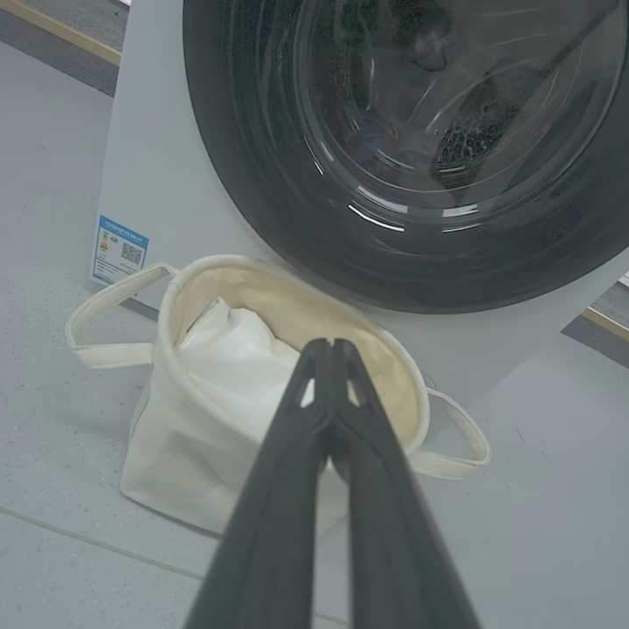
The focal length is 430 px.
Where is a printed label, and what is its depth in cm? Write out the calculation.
Position in the image: (120, 243)
Edges: (95, 248), (144, 256)
Size in the image = sqrt((144 - 95)^2 + (256 - 248)^2) = 50 px
Physical size: about 7.2 cm
Distance = focal length * physical size / size in the image = 430 * 7.2 / 50 = 61.9 cm
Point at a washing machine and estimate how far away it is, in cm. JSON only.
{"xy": [450, 151], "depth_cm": 47.2}
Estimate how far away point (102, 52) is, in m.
1.100
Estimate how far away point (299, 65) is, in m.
0.425
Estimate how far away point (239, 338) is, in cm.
55.6
